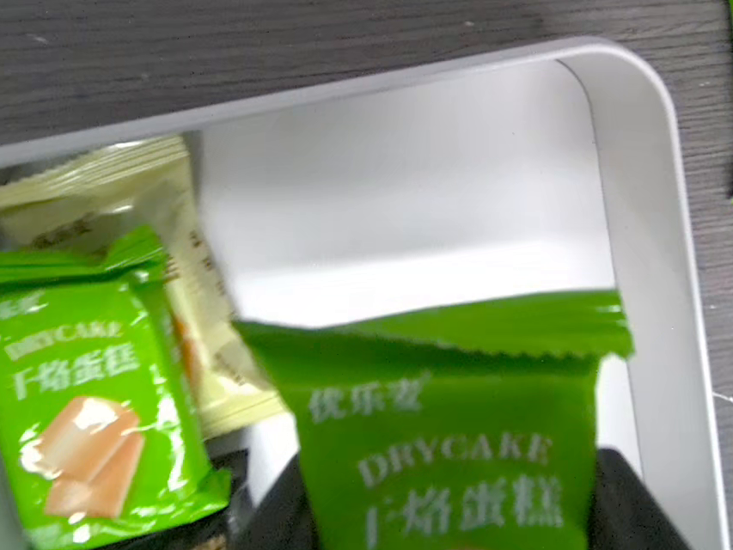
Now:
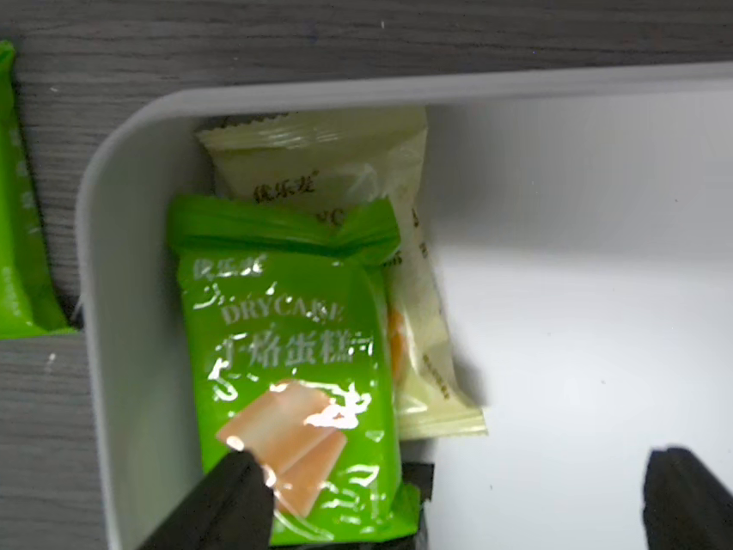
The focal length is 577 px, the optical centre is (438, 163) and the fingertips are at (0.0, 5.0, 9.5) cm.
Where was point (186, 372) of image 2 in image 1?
out of view
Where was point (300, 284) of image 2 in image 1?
[77, 312]
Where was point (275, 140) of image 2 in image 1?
[48, 192]
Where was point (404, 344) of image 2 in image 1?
[193, 347]
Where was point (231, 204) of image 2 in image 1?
[8, 254]
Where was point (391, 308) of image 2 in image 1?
[175, 318]
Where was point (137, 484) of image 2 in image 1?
out of view
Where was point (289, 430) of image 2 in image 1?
[88, 443]
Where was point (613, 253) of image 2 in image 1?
[370, 233]
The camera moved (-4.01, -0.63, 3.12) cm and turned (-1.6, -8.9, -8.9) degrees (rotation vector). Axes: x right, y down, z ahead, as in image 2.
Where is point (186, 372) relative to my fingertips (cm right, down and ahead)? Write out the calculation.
Match in image 1: out of view, so can't triangulate
Depth ≈ 13.1 cm
Right of the camera ≈ -5.7 cm
Down from the camera ≈ 4.5 cm
From the fingertips = (right, down, depth) - fingertips = (-5.7, 4.5, 13.1) - (0.0, 5.0, 9.5) = (-5.7, -0.5, 3.6) cm
Between the fingers? no
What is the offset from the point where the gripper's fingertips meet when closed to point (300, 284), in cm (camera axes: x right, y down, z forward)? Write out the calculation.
Match in image 1: (77, 312)
Lens distortion: small
Corrected for the turn = (77, 312) rotated by (1.6, 8.9, 8.9) degrees = (177, 238)
Parallax in x = 177 - 300 = -123 px
Pixels from centre = 177 - 438 = -261 px
Depth = (focal length · move right - pixels from centre · move ahead) / parallax = (577 · (-4.01) - (-261) · 3.12) / (-123) = (-2313.77 - (-814.32)) / (-123) = -1499.45 / (-123) = 12.2 cm
Right of the camera ≈ -2.9 cm
Down from the camera ≈ 2.4 cm
From the fingertips = (right, down, depth) - fingertips = (-2.9, 2.4, 12.2) - (0.0, 5.0, 9.5) = (-2.9, -2.6, 2.7) cm
Between the fingers? no
